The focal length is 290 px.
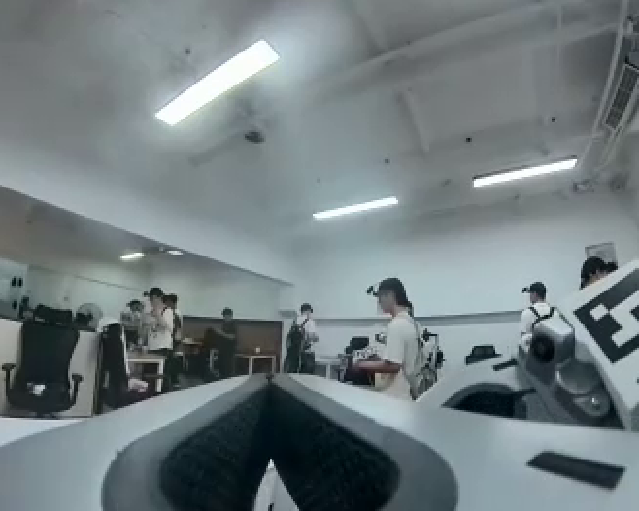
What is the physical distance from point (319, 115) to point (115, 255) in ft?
17.39

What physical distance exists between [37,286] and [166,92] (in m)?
5.33

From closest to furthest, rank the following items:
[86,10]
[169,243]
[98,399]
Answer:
1. [86,10]
2. [98,399]
3. [169,243]

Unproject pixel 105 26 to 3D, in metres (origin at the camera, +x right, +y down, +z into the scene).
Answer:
(-1.973, -2.204, 1.856)

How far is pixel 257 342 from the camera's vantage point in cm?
566.1

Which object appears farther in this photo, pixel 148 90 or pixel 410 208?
pixel 410 208

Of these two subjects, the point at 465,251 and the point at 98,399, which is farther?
the point at 465,251

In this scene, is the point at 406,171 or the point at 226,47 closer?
the point at 226,47

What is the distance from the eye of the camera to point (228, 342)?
5325 mm

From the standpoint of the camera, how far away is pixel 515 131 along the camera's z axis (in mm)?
3321

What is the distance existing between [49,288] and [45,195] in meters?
4.28

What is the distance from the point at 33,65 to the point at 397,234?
229.04 inches

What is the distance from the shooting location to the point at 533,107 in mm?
2936

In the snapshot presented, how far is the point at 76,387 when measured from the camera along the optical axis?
1.85 m

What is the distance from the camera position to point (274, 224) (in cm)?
561.8

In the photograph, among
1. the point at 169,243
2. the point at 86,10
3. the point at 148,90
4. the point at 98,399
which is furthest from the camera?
the point at 169,243

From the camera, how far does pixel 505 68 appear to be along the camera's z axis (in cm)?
251.2

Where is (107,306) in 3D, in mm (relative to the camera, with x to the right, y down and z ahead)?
(-4511, 1182, 5319)

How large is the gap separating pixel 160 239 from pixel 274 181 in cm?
202.9

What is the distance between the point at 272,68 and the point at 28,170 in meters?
2.75

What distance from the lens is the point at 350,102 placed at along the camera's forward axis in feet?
9.89

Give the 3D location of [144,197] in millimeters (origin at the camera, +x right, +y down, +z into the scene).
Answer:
(-2186, -722, 3228)

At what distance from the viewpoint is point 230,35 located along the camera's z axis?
2.23 m
